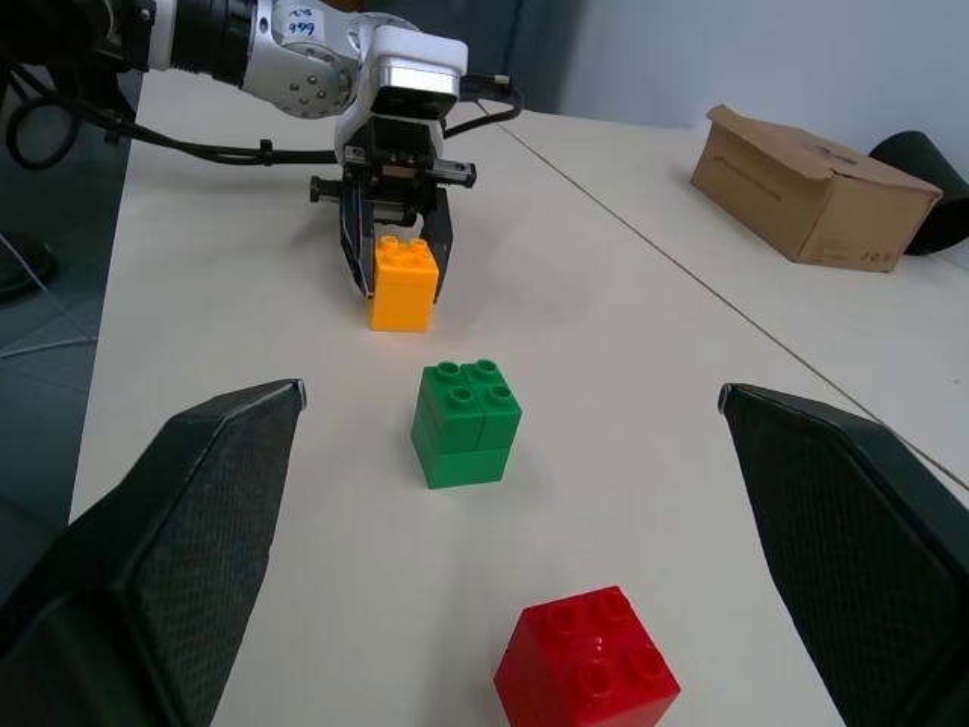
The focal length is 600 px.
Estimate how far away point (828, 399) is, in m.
0.35
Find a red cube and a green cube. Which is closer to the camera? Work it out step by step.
Red cube: pixel (588, 665), depth ≈ 14.2 cm
Green cube: pixel (465, 421), depth ≈ 21.6 cm
Depths: 14.2 < 21.6
Closer: red cube
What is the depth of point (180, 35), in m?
0.33
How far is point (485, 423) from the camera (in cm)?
21.9
